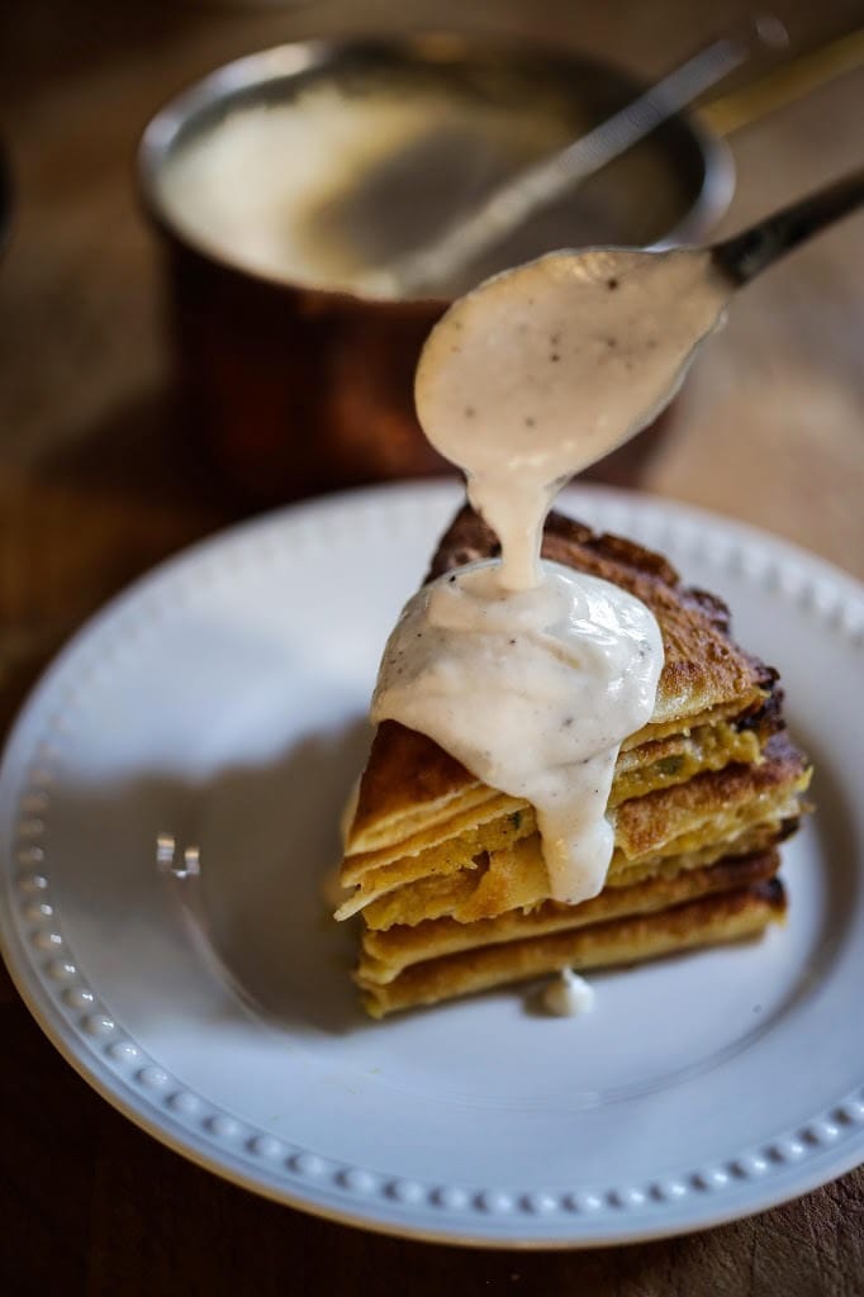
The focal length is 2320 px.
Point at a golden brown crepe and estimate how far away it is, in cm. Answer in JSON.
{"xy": [656, 811], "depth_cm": 46.0}
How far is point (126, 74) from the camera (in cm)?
79.6
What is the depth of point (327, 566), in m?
0.545
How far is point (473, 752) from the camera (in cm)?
43.4
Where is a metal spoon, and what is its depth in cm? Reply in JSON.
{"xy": [573, 165], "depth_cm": 61.8}
